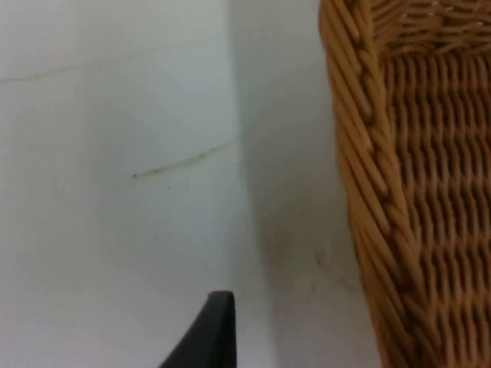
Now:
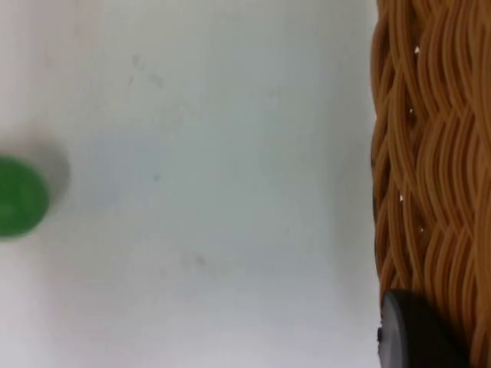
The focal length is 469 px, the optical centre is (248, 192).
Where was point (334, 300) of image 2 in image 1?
out of view
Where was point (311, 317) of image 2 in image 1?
out of view
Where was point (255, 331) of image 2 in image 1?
out of view
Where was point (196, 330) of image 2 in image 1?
out of view
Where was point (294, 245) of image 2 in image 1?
out of view
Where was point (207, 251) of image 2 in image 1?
out of view
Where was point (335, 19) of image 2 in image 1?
out of view
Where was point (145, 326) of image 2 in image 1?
out of view
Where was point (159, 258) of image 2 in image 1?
out of view
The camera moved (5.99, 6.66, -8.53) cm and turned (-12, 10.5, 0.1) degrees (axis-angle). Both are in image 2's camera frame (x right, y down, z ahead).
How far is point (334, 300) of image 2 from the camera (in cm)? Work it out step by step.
Same point in image 1: out of view, so can't triangulate
Depth ≈ 32.9 cm
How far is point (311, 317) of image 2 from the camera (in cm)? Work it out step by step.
Same point in image 1: out of view, so can't triangulate
Depth ≈ 32.2 cm
